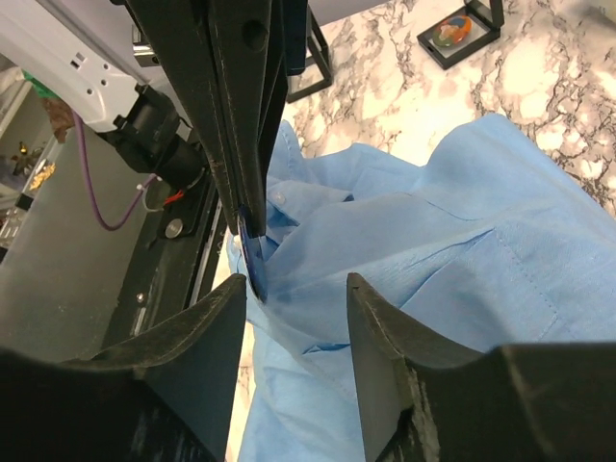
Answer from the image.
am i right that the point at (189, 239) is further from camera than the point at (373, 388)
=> Yep
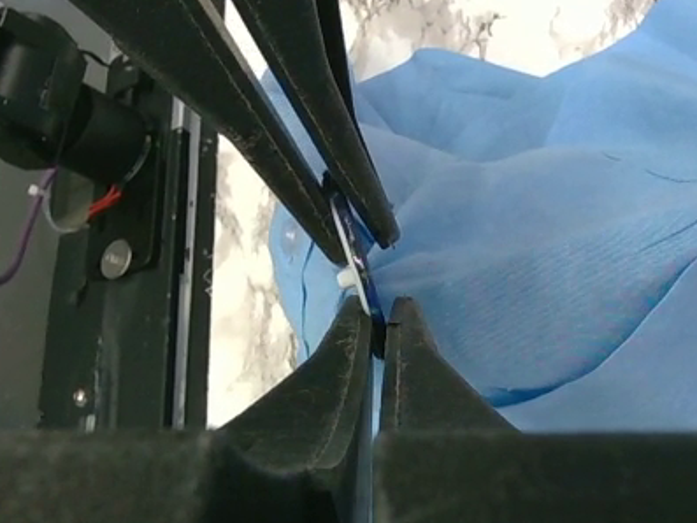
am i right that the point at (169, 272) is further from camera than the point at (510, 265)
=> Yep
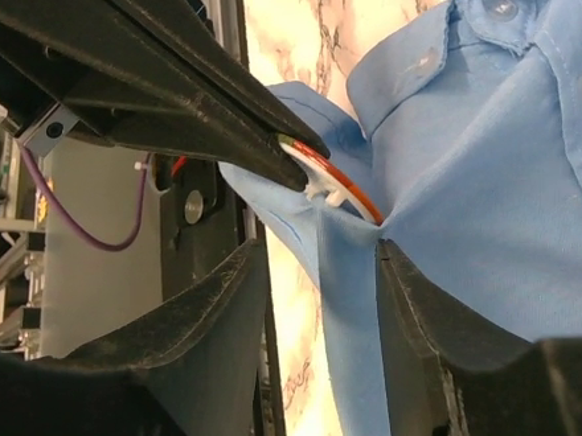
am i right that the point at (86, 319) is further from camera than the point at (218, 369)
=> Yep
